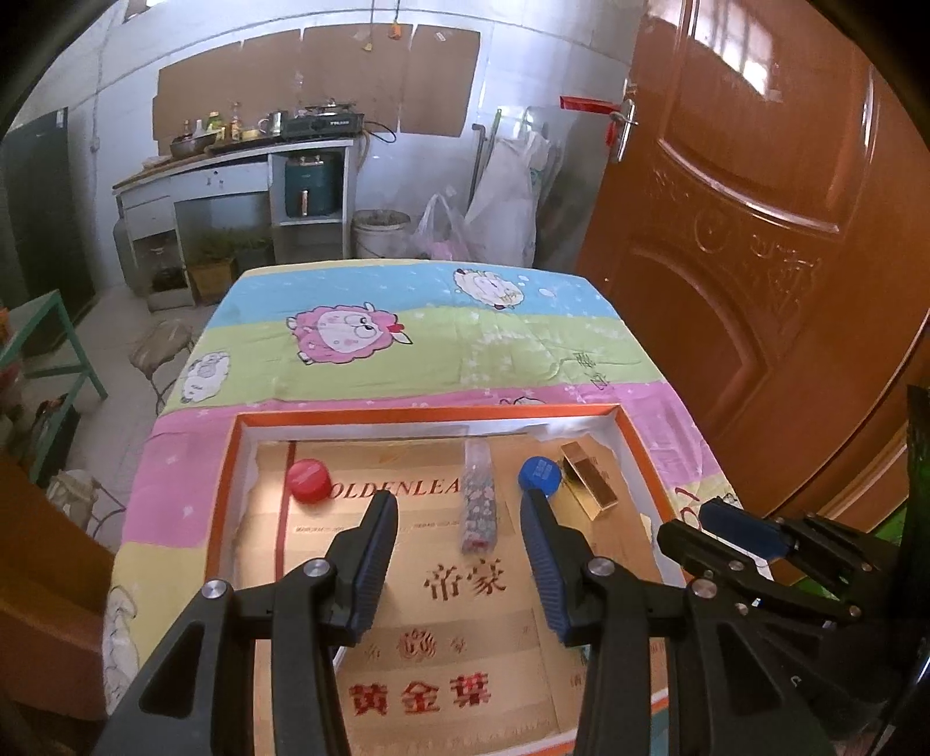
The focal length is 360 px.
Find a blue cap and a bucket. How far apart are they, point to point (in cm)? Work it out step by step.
Blue cap: at (539, 475), depth ≈ 23.8 cm
Bucket: at (381, 233), depth ≈ 144.3 cm
Offset in the image plane ≈ 92.5 cm
Depth offset = 144.3 - 23.8 = 120.5 cm
Distance = √(offset in the image plane² + depth offset²) = √(92.5² + 120.5²) = 151.9 cm
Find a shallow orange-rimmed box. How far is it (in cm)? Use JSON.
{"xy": [224, 495], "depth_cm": 18.2}
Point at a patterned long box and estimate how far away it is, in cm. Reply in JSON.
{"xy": [480, 503], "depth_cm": 21.0}
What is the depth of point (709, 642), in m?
0.05
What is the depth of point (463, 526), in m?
0.20
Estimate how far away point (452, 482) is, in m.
0.24
